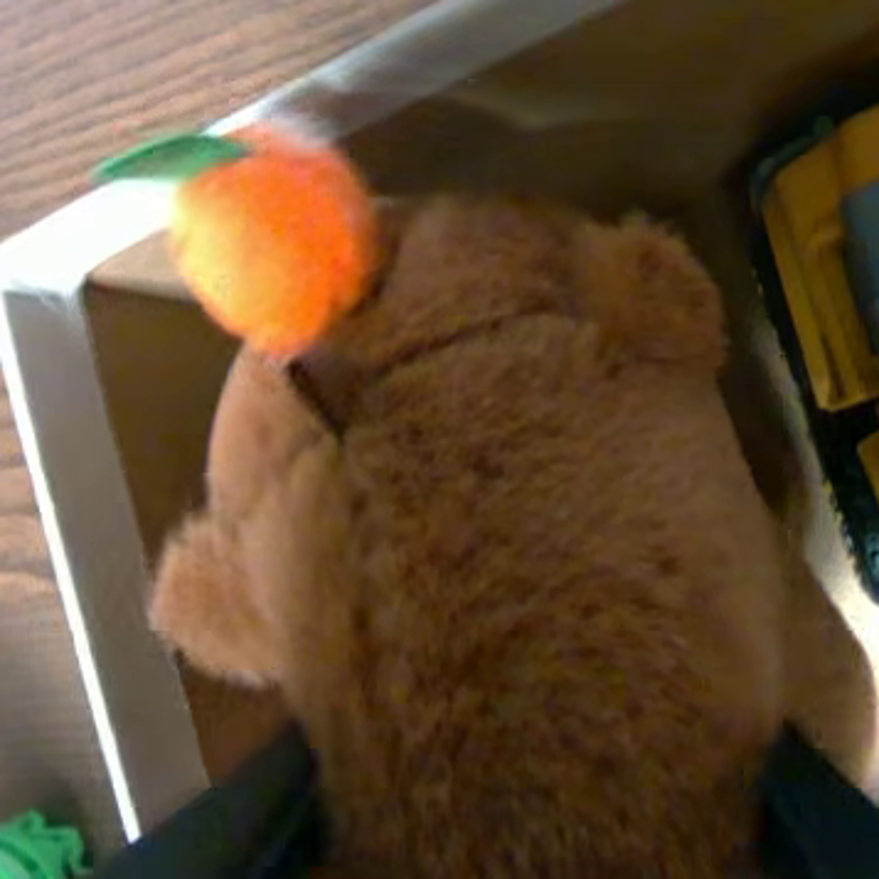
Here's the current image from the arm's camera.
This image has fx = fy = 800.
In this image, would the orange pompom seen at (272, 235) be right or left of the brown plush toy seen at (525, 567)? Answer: left
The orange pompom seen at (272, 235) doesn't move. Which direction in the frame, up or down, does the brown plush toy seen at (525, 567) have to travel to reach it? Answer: up
